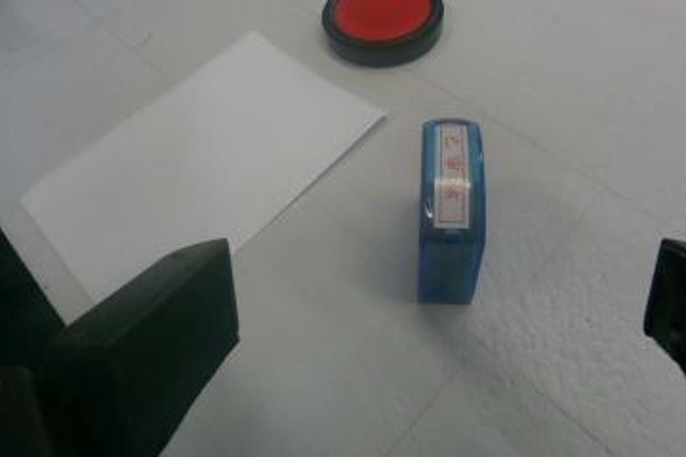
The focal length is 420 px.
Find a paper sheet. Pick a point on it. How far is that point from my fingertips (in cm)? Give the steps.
Where the fingertips would meet: at (433, 259), depth ≈ 11.2 cm
Paper sheet: at (195, 172), depth ≈ 20.3 cm
Ahead = object depth - fingertip depth = 20.3 - 11.2 = 9.1 cm
Right of the fingertips ≈ -11.0 cm
Down from the fingertips ≈ -3.6 cm
Distance = sqrt(ahead^2 + right^2 + down^2) = sqrt(9.1^2 + (-11.0)^2 + (-3.6)^2) = 14.7 cm
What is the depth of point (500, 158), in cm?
19.5
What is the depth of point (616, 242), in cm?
17.2
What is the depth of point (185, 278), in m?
0.07
